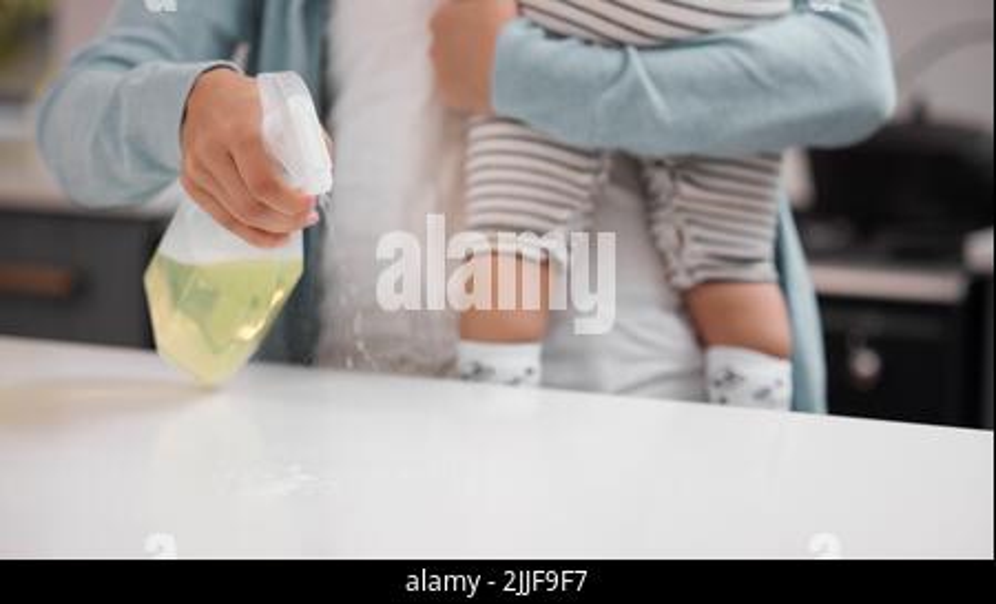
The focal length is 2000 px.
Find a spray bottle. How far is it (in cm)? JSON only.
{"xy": [229, 268], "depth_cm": 139.9}
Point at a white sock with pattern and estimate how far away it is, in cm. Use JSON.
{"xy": [501, 363], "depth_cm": 141.7}
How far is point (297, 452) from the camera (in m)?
1.36
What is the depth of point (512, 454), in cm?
137.9
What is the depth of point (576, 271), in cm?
138.4
